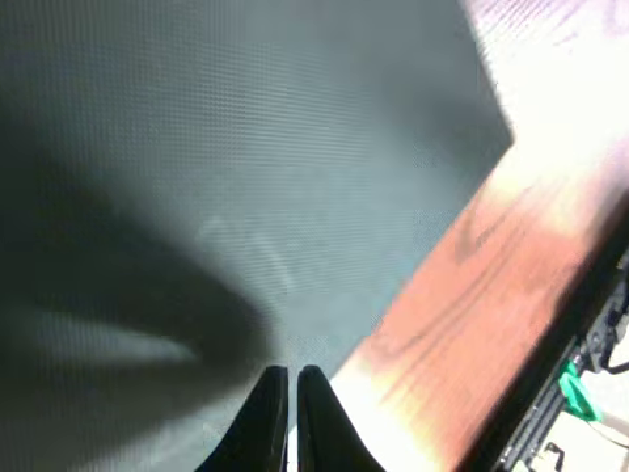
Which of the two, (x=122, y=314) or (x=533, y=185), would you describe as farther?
(x=533, y=185)

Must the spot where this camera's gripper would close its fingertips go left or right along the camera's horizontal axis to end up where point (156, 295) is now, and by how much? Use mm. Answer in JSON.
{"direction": "left", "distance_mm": 42}

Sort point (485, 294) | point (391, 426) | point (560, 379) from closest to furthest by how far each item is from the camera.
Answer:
point (391, 426) → point (485, 294) → point (560, 379)

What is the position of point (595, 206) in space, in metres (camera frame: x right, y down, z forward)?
(0.258, -0.027, 0.405)

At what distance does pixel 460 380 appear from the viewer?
32.0 centimetres

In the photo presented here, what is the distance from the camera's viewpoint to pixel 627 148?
16.75 inches

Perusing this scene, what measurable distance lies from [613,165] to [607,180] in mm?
17

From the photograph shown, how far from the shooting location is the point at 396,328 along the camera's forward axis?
0.26 meters

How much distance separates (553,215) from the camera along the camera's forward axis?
0.36m

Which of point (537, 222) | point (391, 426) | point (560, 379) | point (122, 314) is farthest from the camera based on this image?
point (560, 379)

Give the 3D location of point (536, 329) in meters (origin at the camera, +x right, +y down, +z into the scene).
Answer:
(0.193, 0.082, 0.380)

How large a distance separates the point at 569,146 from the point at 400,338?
0.730ft

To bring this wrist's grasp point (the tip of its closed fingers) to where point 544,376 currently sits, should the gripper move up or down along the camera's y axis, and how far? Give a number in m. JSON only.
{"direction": "down", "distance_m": 0.087}

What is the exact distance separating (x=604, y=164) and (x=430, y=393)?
10.79 inches

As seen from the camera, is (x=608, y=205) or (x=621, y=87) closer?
(x=621, y=87)

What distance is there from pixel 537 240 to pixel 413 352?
0.507 ft

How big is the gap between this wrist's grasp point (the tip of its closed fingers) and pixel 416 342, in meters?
0.20

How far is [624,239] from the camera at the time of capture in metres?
0.44

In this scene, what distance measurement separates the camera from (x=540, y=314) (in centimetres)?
37.7

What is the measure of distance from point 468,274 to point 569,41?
0.629 feet

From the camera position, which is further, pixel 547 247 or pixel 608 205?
pixel 608 205

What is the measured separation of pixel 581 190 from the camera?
38.3 cm

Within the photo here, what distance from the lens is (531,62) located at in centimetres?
30.0

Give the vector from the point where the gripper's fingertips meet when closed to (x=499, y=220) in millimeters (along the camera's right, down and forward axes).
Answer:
(139, -45, 217)

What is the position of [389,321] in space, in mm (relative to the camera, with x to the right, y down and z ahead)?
(45, 52, 259)

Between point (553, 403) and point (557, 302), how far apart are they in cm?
8.9

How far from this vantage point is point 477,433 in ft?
1.15
